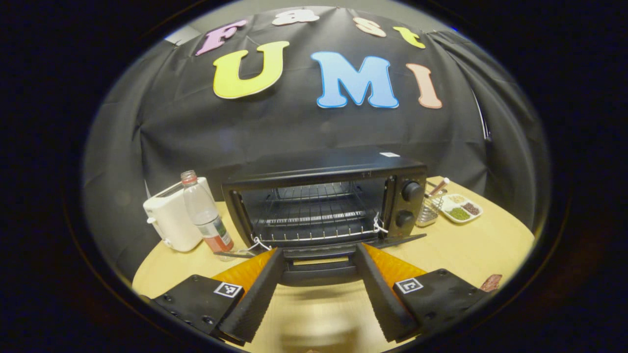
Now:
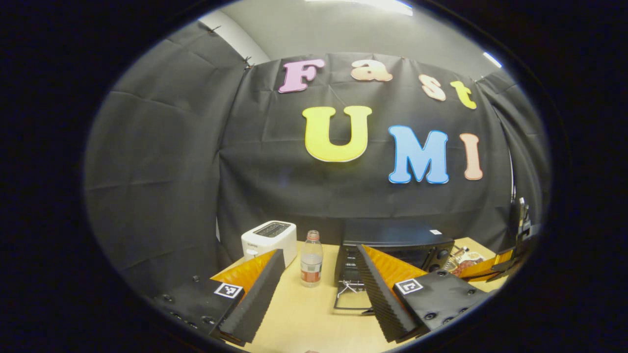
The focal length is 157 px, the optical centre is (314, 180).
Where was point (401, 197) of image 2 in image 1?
[339, 125]
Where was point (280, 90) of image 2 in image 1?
[197, 53]
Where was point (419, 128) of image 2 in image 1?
[351, 54]
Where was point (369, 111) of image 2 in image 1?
[286, 43]
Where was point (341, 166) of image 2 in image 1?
[256, 101]
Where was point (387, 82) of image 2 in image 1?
[313, 22]
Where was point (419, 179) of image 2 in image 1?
[358, 102]
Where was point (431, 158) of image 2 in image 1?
[371, 80]
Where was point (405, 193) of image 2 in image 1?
[344, 119]
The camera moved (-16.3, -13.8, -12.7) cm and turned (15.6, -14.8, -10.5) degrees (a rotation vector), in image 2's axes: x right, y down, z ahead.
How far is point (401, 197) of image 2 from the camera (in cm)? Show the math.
In image 1: (339, 125)
Lens distortion: too large to triangulate
Depth by eye: about 67.1 cm
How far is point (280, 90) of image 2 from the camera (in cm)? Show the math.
In image 1: (197, 53)
Lens distortion: too large to triangulate
Depth by eye: about 85.2 cm
